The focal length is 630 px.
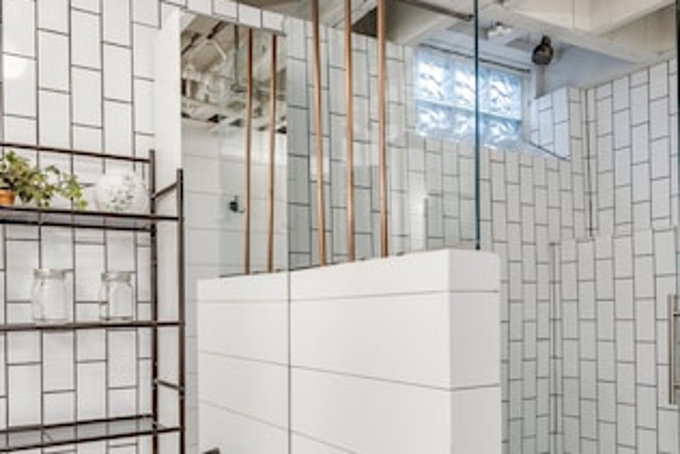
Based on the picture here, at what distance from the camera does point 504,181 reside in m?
2.99

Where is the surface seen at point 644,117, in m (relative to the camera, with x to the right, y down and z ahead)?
(1.38, -0.48, 2.99)

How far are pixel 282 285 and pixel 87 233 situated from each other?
57 centimetres

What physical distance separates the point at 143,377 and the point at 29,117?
78cm

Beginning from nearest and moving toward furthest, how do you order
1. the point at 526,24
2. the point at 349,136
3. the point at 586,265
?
the point at 349,136 < the point at 526,24 < the point at 586,265

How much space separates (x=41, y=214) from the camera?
166cm

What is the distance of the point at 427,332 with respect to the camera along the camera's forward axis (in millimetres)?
1176

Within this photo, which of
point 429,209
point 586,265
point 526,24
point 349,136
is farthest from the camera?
point 586,265

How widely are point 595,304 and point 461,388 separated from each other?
2.05 m

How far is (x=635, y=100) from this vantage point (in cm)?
303

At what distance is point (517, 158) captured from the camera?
10.0 feet

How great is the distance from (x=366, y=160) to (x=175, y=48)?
701mm

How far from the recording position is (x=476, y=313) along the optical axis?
117cm

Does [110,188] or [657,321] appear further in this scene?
[657,321]

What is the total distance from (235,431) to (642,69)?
2432 millimetres

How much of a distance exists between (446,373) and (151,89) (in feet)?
4.26

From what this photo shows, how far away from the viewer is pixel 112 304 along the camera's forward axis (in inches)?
66.1

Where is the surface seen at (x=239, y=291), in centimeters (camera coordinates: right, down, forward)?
(-30, 20, 187)

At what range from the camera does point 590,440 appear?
283 cm

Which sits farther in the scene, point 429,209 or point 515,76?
point 515,76

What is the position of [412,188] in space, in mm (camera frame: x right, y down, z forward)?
(157, -78, 1413)

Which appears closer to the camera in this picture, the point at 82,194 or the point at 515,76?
the point at 82,194

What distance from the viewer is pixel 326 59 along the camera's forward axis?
1760 mm
